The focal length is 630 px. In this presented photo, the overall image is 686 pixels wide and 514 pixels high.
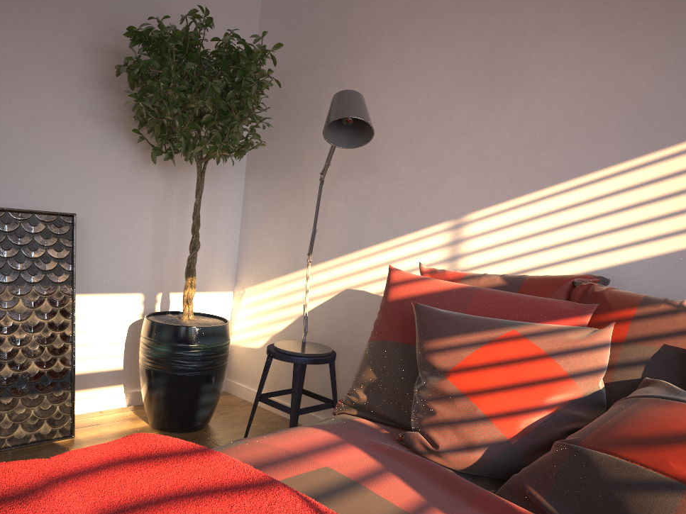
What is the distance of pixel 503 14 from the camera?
2636mm

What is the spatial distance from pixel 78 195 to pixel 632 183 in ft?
7.99

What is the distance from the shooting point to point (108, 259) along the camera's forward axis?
3184 mm

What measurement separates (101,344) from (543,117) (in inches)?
93.2

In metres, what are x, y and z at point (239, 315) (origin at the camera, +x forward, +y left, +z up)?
(3.76, 0.62, -0.35)

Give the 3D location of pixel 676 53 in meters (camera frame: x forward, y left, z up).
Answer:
(2.18, -1.14, 0.70)

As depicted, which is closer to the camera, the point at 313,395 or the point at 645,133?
the point at 645,133

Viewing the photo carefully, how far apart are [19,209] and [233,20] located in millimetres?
1615

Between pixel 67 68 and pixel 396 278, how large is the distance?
186 centimetres

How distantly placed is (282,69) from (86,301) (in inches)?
64.3

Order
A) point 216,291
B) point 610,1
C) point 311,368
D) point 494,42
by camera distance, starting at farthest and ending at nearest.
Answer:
point 216,291 > point 311,368 > point 494,42 > point 610,1

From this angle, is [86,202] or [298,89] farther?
[298,89]

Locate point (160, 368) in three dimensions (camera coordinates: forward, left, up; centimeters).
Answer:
(295, 86, -53)

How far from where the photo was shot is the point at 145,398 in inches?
120

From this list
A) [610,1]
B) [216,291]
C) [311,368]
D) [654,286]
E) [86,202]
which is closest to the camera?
[654,286]

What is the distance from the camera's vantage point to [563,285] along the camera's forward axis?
7.23ft

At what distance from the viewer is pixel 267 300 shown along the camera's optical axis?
3.59 meters

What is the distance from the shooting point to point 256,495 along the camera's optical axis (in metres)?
1.10

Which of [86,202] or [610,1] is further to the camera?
[86,202]

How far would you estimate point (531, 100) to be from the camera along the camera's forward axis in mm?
2538

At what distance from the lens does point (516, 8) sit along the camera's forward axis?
260 cm

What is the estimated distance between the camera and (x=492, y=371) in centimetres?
173

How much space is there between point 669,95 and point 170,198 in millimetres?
2399
